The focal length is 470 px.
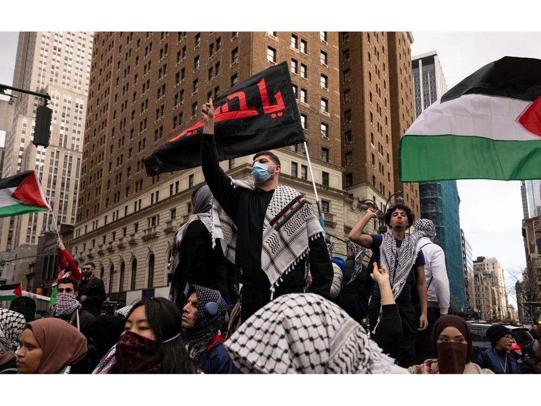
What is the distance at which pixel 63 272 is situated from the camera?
863 centimetres

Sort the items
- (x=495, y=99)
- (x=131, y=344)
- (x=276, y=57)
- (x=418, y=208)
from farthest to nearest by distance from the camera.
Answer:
(x=418, y=208) → (x=276, y=57) → (x=495, y=99) → (x=131, y=344)

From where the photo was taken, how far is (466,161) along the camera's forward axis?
5.75m

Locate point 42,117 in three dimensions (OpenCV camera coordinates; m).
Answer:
(-4.83, -1.82, 9.95)

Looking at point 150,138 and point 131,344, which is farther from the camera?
point 150,138

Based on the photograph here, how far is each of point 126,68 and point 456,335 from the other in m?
63.8

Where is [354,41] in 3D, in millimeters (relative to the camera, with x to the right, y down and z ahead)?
(8992, -17325, 50453)

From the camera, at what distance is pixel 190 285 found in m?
4.19

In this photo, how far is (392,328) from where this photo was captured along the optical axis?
2.75 meters

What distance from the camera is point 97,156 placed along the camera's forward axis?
6374 cm

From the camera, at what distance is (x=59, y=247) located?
8455mm

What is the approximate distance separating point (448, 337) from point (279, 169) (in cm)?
191

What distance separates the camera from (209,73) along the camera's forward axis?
42.4 m

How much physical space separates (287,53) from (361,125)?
485 inches

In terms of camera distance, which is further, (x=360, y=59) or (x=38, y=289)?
(x=360, y=59)

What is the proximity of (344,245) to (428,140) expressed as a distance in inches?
1327

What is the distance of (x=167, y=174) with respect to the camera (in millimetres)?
45171

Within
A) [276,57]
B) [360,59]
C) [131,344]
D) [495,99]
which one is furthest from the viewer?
[360,59]

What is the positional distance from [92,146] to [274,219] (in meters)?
68.2

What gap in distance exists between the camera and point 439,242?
79173 mm

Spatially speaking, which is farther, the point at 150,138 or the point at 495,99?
the point at 150,138

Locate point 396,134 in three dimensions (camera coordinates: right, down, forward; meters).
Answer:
(16.77, -9.06, 62.59)

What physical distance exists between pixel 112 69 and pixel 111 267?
2840 cm
